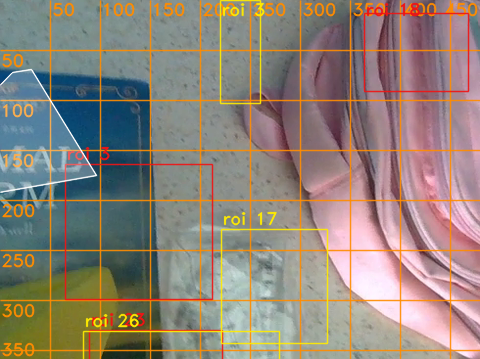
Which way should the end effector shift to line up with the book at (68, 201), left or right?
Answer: left
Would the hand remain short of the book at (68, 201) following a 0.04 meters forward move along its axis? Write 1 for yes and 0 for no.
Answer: 1
